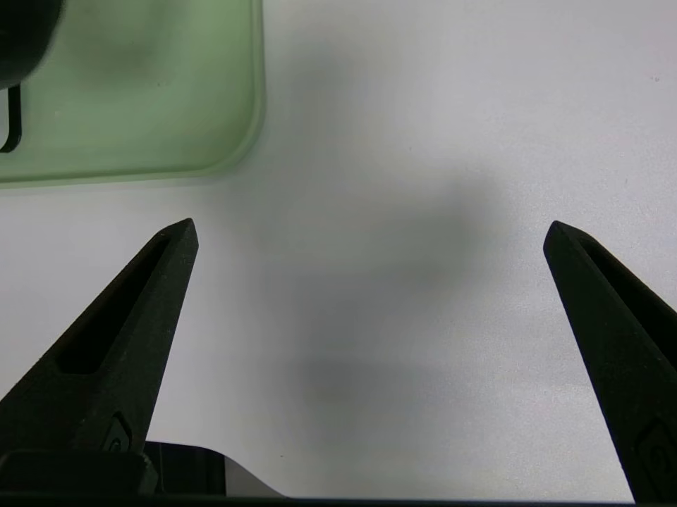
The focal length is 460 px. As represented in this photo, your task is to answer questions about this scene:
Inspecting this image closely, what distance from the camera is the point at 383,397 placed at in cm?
21.8

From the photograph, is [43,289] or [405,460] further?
[43,289]

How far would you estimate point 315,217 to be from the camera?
22.0 cm

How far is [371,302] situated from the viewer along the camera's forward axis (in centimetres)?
21.6

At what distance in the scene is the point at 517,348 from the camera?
0.20m

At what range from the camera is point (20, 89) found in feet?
0.83

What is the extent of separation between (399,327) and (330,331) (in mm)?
33

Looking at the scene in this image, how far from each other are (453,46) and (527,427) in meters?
0.17

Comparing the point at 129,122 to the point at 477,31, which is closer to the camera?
the point at 477,31

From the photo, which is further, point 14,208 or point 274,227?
point 14,208

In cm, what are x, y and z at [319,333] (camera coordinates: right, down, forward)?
(-0.9, 3.9, 22.3)

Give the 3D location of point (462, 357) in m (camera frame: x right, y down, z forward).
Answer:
(0.057, 0.047, 0.209)

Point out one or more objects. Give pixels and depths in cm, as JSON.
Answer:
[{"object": "white table", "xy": [438, 141], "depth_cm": 20.5}]

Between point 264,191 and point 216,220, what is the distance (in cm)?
3.0

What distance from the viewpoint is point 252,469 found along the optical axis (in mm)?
237

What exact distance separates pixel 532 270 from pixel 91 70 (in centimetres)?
24.4

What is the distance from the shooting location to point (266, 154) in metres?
0.22

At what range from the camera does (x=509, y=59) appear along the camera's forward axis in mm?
196
